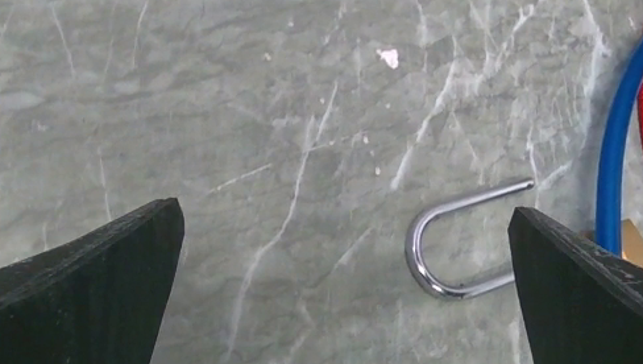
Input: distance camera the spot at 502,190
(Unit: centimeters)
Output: 28.0 centimeters
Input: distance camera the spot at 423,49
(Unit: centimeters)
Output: 29.5 centimeters
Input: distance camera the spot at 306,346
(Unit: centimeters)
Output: 23.7 centimeters
